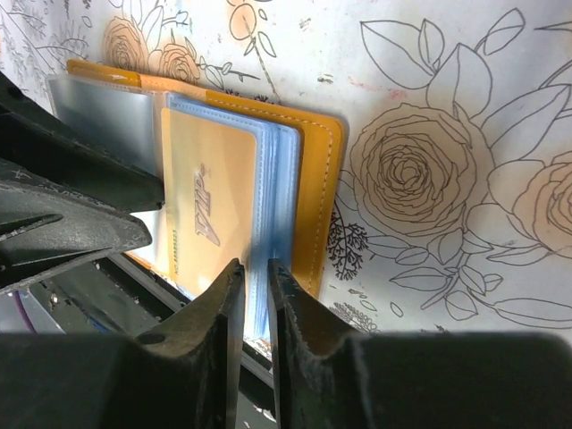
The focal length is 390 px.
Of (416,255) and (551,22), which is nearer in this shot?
(551,22)

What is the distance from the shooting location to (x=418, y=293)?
124mm

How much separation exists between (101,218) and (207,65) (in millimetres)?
73

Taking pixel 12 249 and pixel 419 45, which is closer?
pixel 419 45

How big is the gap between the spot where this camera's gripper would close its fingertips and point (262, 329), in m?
0.03

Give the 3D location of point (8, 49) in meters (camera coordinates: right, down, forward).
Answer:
(-0.198, -0.118, 0.260)

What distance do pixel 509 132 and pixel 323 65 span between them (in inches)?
2.18

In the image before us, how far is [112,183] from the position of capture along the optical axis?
174 millimetres

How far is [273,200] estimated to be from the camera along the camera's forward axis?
0.443 feet

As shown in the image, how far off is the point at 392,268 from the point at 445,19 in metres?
0.07

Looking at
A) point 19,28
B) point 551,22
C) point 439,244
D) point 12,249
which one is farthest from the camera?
point 19,28

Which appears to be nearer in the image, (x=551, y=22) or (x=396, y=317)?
(x=551, y=22)

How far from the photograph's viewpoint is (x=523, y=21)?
8.9cm

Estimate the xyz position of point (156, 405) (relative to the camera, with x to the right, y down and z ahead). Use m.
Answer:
(-0.014, 0.021, 0.041)

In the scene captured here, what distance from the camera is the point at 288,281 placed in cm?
11.6

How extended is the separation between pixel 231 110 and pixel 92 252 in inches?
3.31

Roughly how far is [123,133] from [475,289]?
0.16 meters

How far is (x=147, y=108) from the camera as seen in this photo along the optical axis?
162mm

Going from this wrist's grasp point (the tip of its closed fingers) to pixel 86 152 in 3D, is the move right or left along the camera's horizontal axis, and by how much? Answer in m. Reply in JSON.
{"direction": "left", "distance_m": 0.078}

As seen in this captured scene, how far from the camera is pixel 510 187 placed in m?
0.10

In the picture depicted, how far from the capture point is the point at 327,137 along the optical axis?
0.402 ft

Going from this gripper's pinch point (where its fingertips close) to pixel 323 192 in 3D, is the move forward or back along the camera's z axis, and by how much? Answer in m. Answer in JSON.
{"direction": "back", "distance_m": 0.019}

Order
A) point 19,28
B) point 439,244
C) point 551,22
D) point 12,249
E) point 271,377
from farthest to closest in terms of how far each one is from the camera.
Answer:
point 19,28
point 271,377
point 12,249
point 439,244
point 551,22

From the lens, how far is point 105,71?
181 mm

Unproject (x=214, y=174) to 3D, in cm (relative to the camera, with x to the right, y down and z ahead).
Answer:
(-2.7, -1.5, 14.6)

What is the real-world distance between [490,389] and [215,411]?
4.8cm

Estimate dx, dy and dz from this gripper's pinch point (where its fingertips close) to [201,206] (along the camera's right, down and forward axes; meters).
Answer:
(-0.023, -0.024, 0.009)
